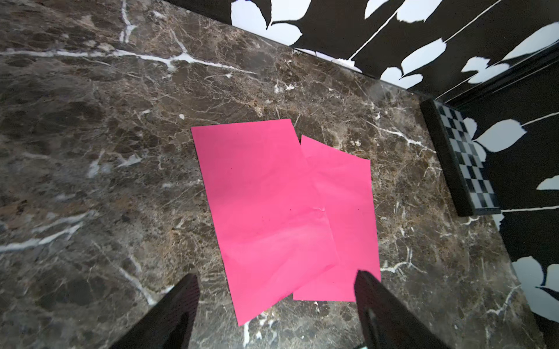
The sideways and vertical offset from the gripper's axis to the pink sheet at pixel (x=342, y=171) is 113 millimetres to the right and 62 millimetres down.
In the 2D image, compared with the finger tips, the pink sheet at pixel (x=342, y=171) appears higher.
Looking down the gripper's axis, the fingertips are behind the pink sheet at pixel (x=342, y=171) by 227 millimetres.
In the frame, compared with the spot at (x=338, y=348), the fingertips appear higher.
